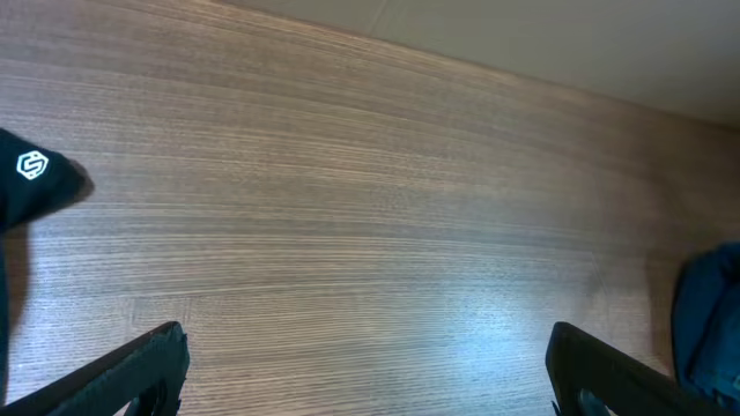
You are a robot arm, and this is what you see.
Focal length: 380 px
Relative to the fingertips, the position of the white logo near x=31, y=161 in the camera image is higher.
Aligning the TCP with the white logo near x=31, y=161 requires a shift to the left.
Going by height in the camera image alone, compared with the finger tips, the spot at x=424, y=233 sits higher.
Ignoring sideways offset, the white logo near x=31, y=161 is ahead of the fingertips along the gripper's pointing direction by 6.7 inches.
